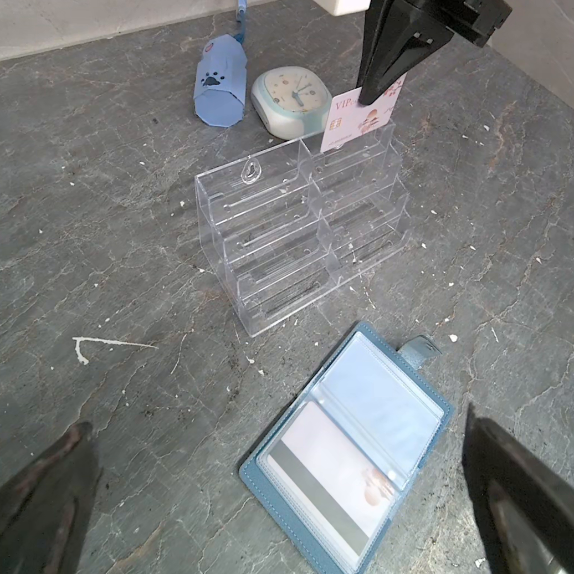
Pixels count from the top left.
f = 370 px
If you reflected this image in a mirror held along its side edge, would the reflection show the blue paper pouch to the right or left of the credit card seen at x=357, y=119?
right
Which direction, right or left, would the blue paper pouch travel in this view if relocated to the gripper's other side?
right
